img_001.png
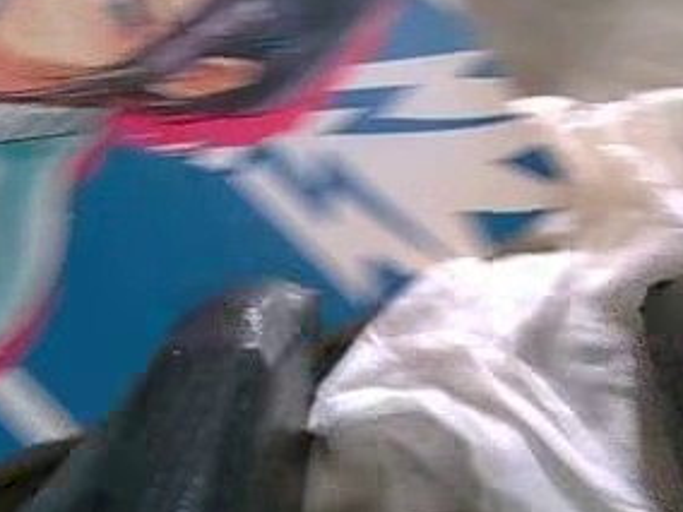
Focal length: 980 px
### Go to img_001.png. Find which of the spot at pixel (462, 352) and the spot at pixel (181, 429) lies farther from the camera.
spot at pixel (462, 352)

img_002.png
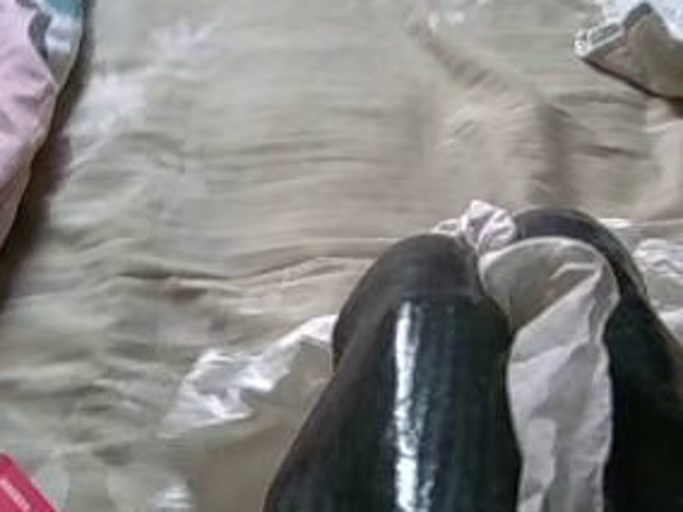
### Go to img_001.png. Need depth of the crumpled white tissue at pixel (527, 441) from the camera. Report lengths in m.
0.094

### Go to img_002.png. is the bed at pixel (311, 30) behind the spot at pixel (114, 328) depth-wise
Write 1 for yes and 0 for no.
1

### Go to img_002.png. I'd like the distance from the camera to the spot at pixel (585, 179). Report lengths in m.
0.562

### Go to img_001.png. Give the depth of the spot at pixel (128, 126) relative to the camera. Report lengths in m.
0.116

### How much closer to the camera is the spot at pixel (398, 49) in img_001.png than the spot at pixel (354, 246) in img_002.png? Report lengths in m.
0.399

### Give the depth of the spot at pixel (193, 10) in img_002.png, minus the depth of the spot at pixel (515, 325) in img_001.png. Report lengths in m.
0.639

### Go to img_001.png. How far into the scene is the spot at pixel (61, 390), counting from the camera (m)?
0.095

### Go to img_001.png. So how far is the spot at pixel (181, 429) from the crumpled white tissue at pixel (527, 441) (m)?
0.038

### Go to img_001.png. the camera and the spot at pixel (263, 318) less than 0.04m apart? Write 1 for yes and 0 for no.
0

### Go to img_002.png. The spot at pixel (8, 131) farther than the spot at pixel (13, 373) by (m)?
0.092

